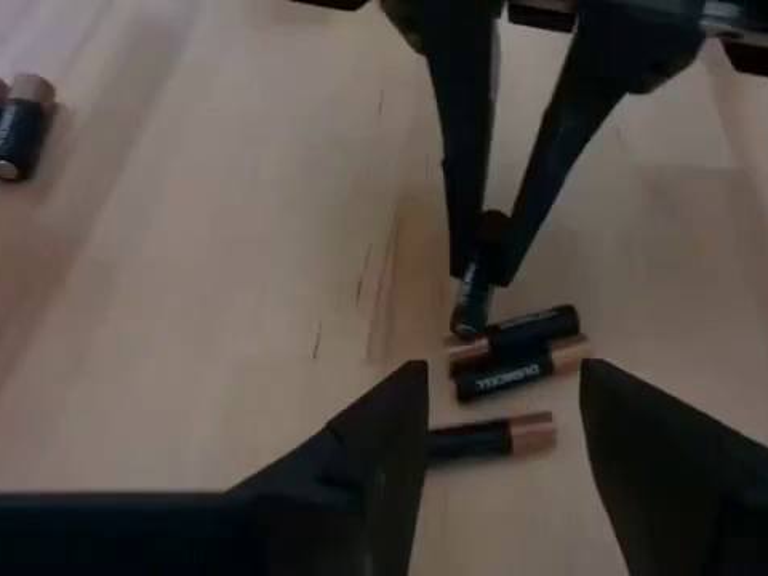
Along the tool axis, the dark battery near (x=18, y=141) sits beyond the tool tip by 10 centimeters.
Relative to the end effector, the dark battery near (x=18, y=141) falls on the left.
